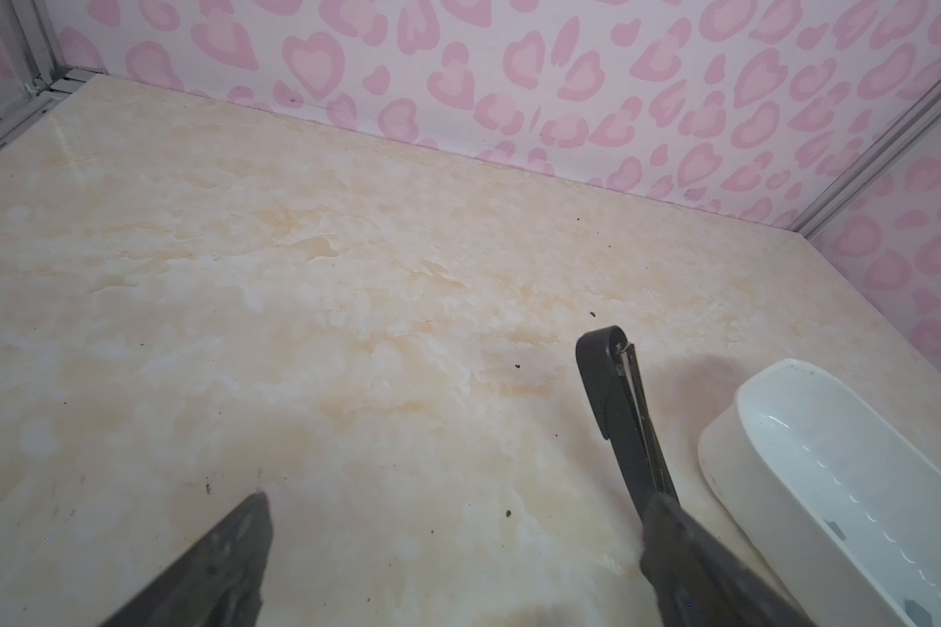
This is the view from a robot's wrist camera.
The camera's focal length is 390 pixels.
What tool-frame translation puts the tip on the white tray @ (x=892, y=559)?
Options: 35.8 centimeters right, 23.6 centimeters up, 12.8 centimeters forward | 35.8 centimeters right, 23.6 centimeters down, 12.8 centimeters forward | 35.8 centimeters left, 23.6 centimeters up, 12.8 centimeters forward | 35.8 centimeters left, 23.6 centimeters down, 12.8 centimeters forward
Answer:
35.8 centimeters right, 23.6 centimeters down, 12.8 centimeters forward
